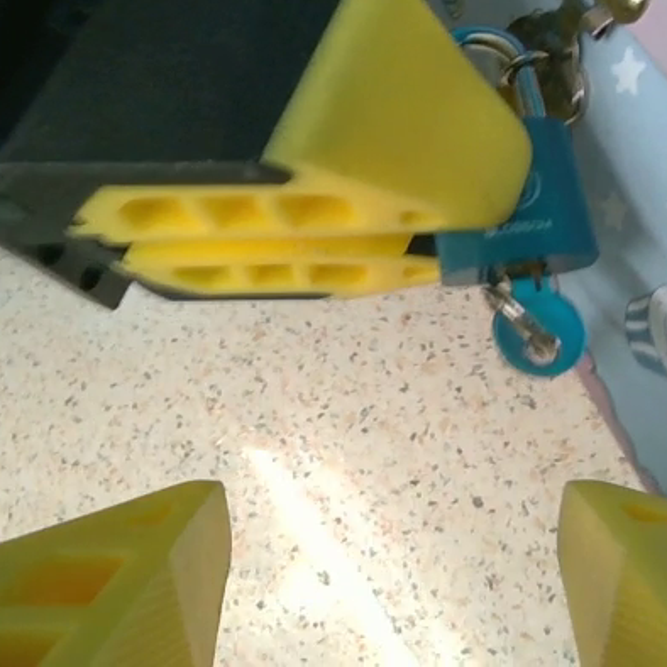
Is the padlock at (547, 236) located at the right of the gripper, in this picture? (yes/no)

Yes

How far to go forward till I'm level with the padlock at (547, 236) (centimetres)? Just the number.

2.3

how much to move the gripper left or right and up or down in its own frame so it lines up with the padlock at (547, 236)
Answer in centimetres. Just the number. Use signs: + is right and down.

(2.3, -3.3)

